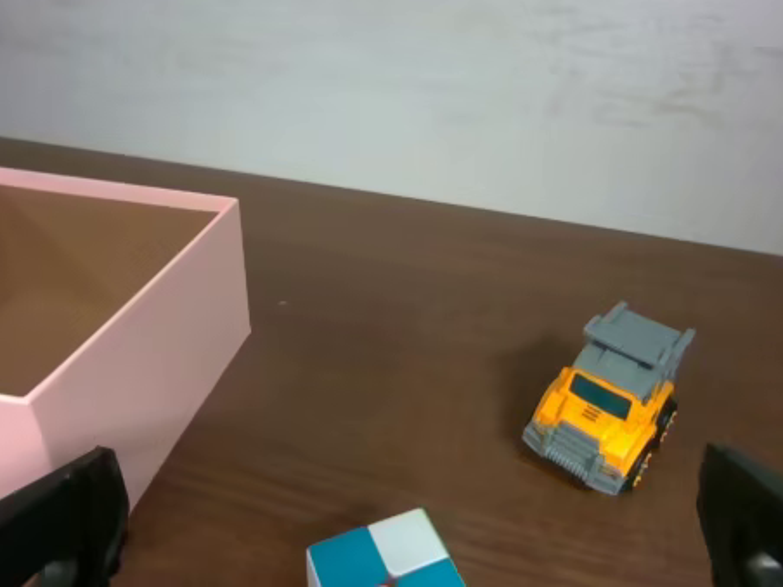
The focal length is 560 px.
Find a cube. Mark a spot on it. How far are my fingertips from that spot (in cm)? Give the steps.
Where the fingertips would meet: at (395, 479), depth ≈ 9.5 cm
Cube: at (388, 553), depth ≈ 21.1 cm
Forward = object depth − fingertip depth = 21.1 − 9.5 = 11.6 cm
Right of the fingertips ≈ -0.3 cm
Down from the fingertips ≈ 7.1 cm
Total distance = √(forward² + right² + down²) = √(11.6² + (-0.3)² + 7.1²) = 13.6 cm
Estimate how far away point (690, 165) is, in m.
0.564
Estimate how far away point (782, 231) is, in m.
0.573
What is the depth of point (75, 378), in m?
0.219
